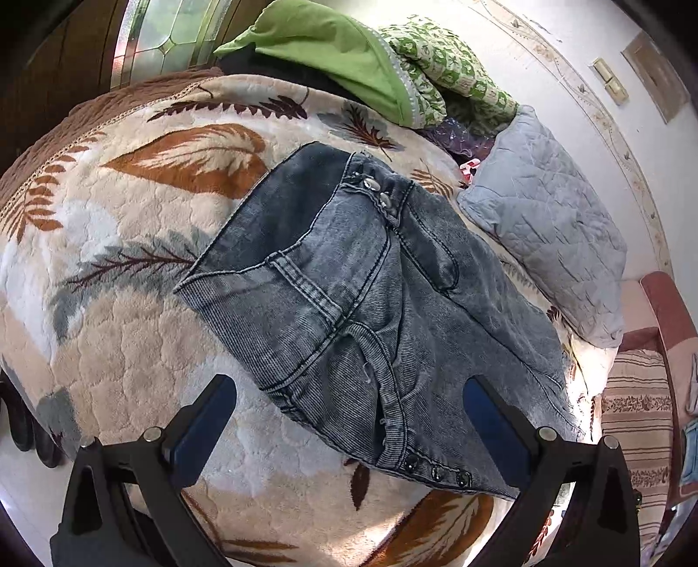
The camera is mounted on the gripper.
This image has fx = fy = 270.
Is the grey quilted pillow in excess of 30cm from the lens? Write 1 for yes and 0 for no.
1
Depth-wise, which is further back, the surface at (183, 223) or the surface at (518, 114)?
the surface at (518, 114)
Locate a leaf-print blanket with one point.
(130, 271)
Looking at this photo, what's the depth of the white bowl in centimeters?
I can't find the white bowl in this picture.
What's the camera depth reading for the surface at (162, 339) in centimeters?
12.6cm
